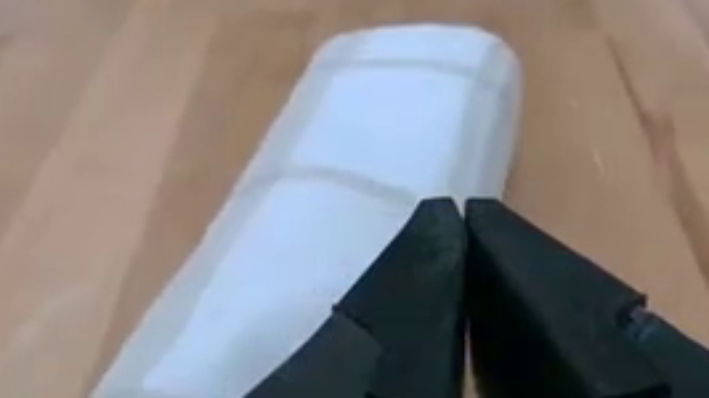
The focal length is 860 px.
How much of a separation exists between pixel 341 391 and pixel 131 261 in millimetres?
224

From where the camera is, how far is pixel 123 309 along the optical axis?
0.855 feet

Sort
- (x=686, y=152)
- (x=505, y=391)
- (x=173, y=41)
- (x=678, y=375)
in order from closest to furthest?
(x=678, y=375) < (x=505, y=391) < (x=686, y=152) < (x=173, y=41)

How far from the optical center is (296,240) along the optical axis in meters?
0.210

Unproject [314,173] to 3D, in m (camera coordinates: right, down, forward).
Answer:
(-0.010, -0.007, 0.231)

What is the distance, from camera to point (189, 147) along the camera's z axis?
323 mm

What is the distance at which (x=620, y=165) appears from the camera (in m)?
0.316

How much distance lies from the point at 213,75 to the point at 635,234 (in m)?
0.183

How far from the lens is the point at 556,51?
384 millimetres

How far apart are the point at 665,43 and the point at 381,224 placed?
0.235 m

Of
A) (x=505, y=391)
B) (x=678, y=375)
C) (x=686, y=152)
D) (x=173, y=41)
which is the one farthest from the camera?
(x=173, y=41)

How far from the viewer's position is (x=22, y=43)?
383 mm

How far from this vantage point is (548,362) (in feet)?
0.235

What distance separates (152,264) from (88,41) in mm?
155

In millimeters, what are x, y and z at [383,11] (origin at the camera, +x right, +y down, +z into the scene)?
(15, -93, 419)

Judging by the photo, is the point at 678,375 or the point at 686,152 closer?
the point at 678,375

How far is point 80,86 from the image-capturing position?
1.168 ft

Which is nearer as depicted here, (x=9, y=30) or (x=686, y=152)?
(x=686, y=152)

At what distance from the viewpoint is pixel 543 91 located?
0.356 meters

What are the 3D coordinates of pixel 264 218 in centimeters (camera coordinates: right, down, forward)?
(-2.2, 0.5, 21.9)

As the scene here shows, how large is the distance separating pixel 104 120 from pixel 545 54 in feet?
0.630

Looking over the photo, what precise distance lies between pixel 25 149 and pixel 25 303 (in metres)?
0.079

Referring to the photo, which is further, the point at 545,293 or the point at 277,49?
the point at 277,49
